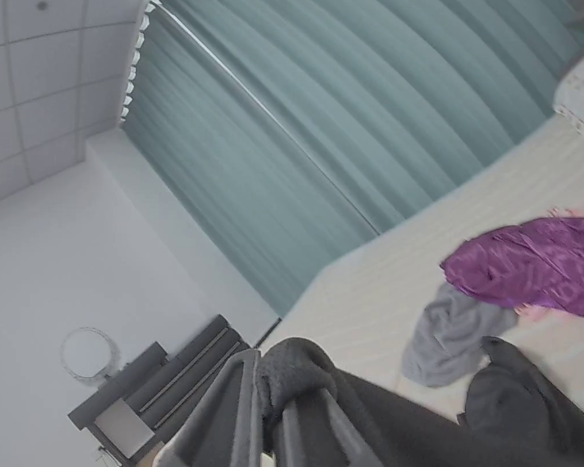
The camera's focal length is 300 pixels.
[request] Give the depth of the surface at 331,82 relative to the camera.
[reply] Looks like 62.1 in.
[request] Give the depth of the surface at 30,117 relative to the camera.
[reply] Looks like 73.1 in.
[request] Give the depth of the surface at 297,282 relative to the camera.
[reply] Looks like 106.6 in.
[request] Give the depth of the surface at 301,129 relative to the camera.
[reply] Looks like 72.8 in.
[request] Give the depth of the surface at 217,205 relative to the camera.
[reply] Looks like 108.6 in.
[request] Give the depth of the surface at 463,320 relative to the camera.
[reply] Looks like 19.3 in.
